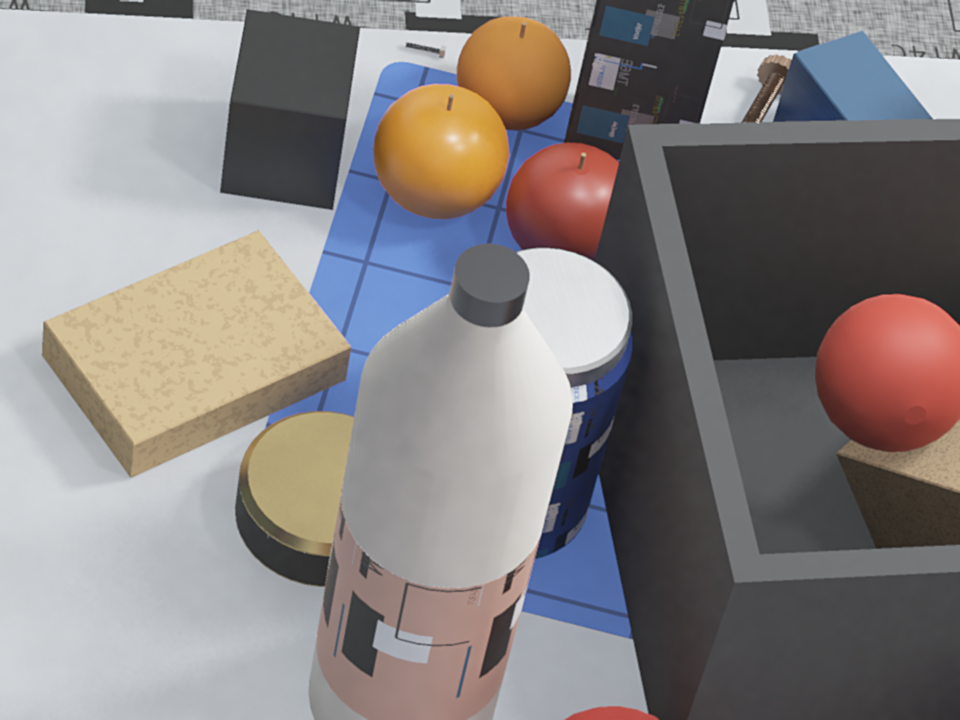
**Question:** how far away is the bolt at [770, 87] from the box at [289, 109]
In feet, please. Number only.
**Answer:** 1

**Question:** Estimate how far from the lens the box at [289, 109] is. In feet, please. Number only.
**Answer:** 5

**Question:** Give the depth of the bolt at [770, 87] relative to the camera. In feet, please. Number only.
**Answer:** 6

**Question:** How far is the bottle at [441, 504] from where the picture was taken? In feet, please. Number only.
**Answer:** 4

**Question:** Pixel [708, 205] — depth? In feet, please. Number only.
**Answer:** 5

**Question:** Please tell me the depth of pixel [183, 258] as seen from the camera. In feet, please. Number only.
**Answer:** 5

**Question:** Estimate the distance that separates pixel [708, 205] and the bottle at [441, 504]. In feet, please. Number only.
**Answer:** 1

